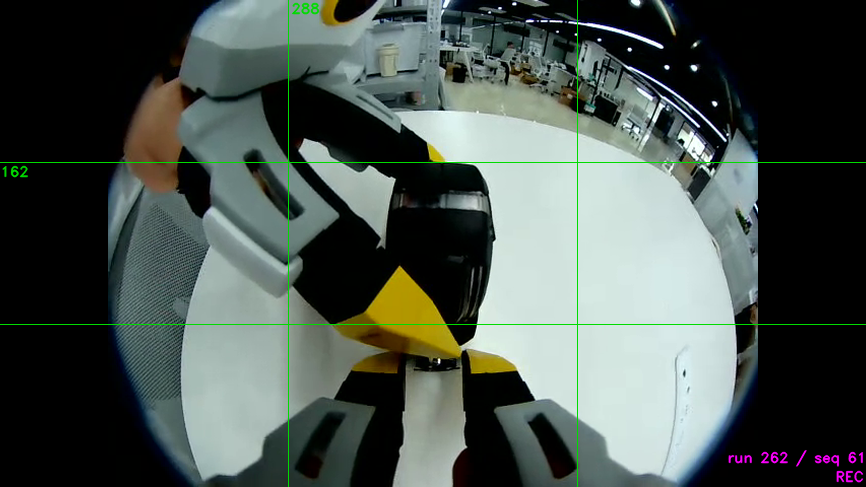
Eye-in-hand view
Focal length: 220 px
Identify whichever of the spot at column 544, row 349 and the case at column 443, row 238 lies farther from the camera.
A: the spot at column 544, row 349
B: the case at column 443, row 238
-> A
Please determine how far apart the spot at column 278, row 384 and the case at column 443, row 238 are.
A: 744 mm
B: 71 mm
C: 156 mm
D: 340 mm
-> C
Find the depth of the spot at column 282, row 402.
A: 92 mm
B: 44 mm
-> A
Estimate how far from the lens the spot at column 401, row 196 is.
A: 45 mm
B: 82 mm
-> B
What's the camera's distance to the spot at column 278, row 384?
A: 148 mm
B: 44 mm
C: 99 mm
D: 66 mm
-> C
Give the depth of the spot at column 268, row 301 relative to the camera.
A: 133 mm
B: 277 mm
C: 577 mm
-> A
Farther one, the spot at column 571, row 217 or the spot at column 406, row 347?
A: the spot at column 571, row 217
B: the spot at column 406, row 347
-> A
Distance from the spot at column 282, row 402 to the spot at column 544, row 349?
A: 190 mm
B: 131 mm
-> A
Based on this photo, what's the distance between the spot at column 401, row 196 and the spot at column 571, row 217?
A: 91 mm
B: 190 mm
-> B
